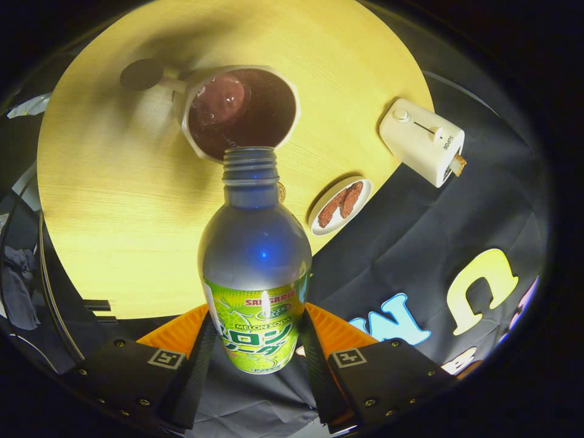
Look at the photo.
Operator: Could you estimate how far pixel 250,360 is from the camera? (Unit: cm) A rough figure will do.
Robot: 11
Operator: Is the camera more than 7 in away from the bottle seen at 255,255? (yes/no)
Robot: no
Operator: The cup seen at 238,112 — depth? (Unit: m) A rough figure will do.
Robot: 0.18
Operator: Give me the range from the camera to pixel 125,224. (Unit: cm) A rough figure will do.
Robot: 21
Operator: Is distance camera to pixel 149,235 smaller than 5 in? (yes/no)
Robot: no
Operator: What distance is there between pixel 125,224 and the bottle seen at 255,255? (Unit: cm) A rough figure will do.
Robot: 25
